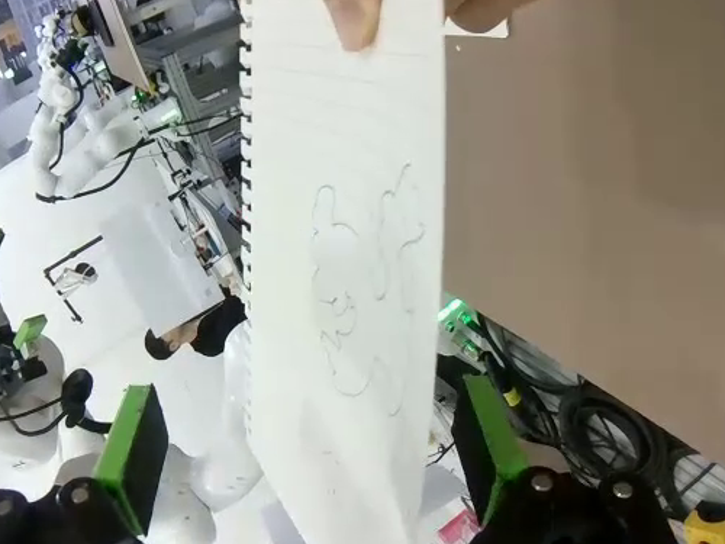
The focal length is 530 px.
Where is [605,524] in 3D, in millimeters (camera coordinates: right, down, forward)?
(48, 50, 88)

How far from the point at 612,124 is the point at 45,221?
121.60 inches

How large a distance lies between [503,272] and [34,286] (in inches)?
117.35

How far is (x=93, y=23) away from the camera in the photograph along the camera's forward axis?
6.737ft

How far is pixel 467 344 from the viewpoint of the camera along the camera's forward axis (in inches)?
32.98

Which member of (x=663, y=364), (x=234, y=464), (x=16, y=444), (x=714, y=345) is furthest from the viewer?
(x=234, y=464)

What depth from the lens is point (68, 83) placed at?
1777 mm

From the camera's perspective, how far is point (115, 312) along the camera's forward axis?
2.695 m

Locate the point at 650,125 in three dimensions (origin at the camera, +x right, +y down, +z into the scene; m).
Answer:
(0.174, -0.087, 0.276)

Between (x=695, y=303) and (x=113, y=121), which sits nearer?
(x=695, y=303)

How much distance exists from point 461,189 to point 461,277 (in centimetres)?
12.1

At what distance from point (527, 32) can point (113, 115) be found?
7.958 ft

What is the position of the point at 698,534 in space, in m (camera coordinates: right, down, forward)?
(0.451, 0.352, 0.540)

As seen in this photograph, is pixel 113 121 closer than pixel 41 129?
No

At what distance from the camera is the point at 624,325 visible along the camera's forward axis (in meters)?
0.387

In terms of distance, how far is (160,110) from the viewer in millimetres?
2016

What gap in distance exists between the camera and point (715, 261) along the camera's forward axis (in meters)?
0.281

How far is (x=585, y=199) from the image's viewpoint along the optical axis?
14.11 inches

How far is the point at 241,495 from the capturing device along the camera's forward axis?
32.80 inches

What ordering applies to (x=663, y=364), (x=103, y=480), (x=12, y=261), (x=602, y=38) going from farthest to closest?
(x=12, y=261) > (x=663, y=364) > (x=602, y=38) > (x=103, y=480)

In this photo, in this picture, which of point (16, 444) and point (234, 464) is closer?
point (16, 444)

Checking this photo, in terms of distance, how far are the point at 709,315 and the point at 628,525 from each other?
0.289 m

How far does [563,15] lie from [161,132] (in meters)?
2.078
